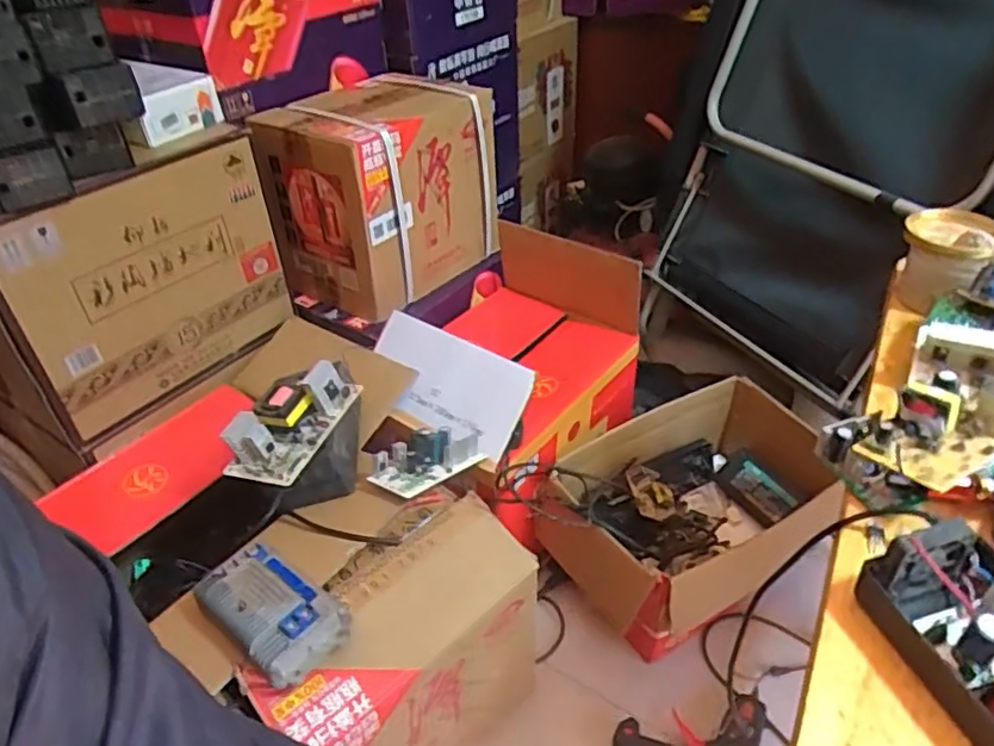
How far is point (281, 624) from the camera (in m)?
0.66
